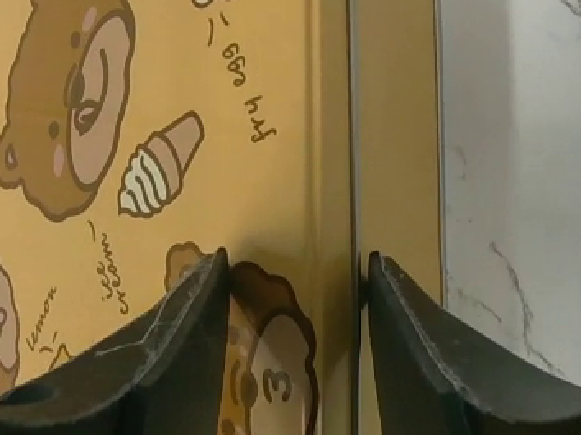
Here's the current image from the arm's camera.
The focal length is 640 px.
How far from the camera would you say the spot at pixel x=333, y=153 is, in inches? Looks like 5.7 inches.
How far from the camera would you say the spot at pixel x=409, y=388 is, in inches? Looks like 3.6 inches.
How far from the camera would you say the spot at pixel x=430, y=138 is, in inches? Looks like 7.0 inches.
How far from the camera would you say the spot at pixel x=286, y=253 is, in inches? Looks like 5.6 inches.
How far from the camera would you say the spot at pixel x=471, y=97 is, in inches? Looks like 7.1 inches.
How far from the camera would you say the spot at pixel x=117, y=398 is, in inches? Looks like 2.8 inches.
